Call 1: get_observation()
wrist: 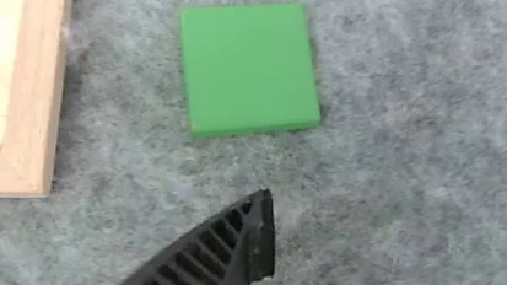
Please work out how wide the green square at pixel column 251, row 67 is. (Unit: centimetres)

3.7 cm

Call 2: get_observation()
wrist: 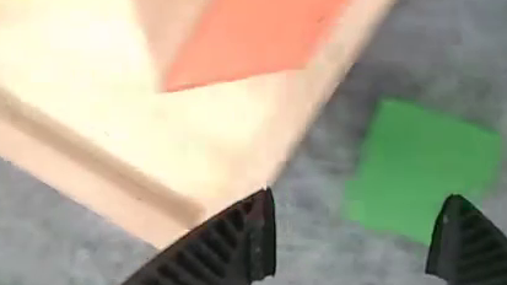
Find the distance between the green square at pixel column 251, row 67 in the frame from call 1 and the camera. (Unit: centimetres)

15.5 cm

